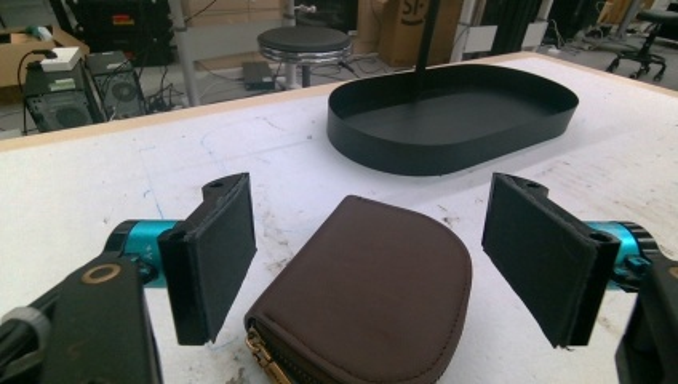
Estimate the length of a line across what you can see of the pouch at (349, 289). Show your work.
Physical size ≈ 9.6 cm
Endpoints: (266, 289), (470, 289)
Size in the image = 470 − 266 = 204 px
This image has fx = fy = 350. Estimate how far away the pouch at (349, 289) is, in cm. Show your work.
Distance from the camera = focal length × physical size ÷ size in the image = 350 × 9.6 ÷ 204 = 16.5 cm
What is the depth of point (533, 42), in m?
2.320
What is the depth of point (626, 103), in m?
0.461
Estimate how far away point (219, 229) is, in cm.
8.4
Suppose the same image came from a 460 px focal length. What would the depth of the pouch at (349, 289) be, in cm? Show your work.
Distance from the camera = focal length × physical size ÷ size in the image = 460 × 9.6 ÷ 204 = 21.6 cm
